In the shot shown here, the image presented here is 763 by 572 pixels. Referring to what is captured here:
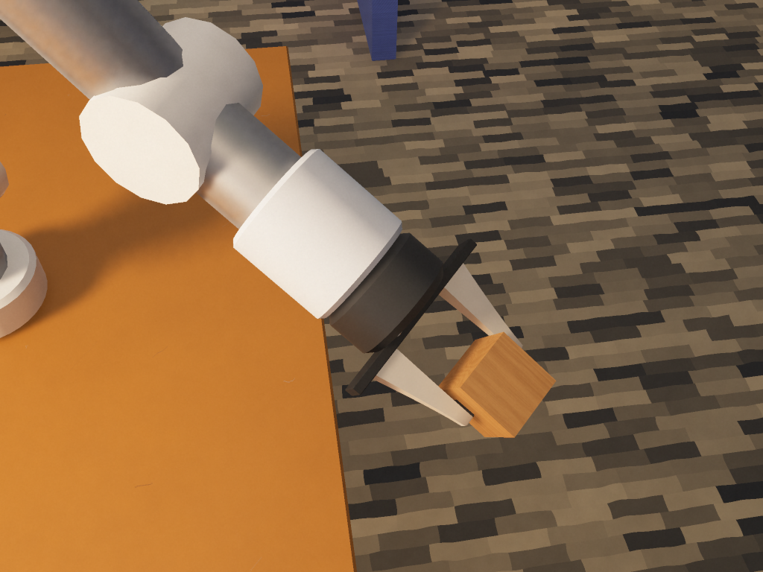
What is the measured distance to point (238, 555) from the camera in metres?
0.485

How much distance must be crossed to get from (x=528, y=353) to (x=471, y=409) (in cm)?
110.9

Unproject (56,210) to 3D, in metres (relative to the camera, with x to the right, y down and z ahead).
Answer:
(-0.277, -0.064, 0.674)

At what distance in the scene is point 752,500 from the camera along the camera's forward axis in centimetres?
134.3

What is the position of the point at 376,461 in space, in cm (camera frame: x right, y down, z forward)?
(-0.8, 30.6, 137.9)

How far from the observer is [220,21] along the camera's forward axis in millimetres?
2262

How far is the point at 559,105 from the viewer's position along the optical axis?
2034 millimetres

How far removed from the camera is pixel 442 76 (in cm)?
210.8

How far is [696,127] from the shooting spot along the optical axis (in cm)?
198.4

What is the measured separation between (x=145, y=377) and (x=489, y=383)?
0.861 ft

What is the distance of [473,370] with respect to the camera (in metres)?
0.436

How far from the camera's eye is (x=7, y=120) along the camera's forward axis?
0.750 metres

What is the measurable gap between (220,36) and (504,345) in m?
0.230

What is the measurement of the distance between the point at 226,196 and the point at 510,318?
121.8 cm

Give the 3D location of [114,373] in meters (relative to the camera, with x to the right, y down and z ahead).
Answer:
(-0.192, 0.063, 0.569)

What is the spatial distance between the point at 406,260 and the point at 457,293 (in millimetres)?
48

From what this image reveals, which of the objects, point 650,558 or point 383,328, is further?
point 650,558

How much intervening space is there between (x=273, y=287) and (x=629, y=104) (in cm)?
166.0

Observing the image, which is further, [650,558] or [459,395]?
[650,558]

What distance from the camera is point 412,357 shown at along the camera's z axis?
4.993ft
